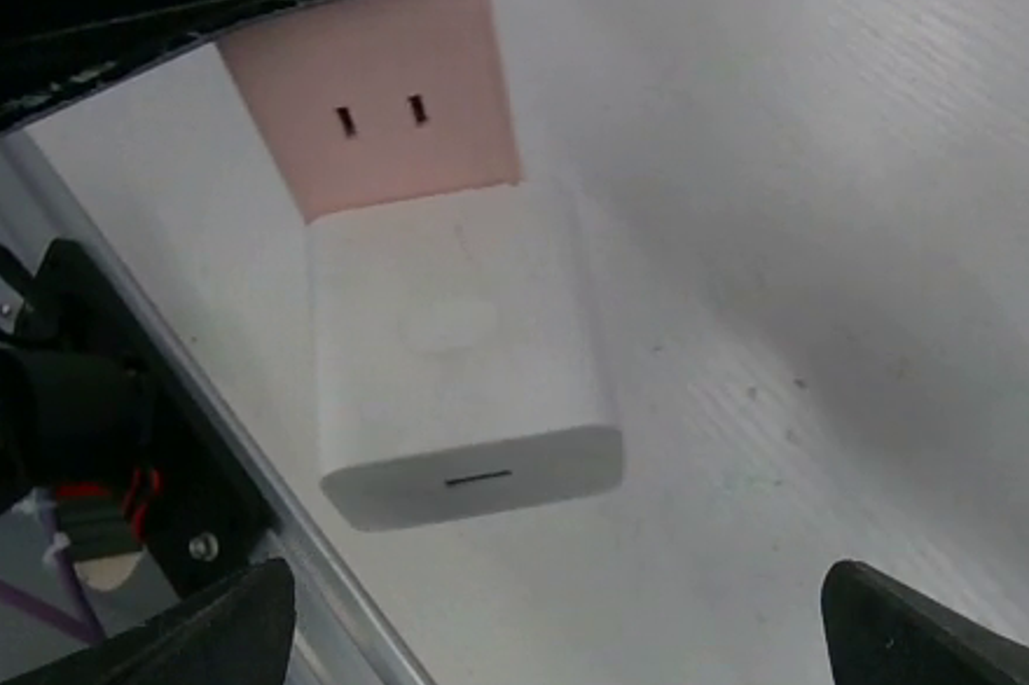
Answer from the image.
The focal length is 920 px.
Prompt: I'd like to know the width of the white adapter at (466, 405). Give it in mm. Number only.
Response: 48

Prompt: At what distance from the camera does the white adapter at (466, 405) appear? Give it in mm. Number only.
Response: 155

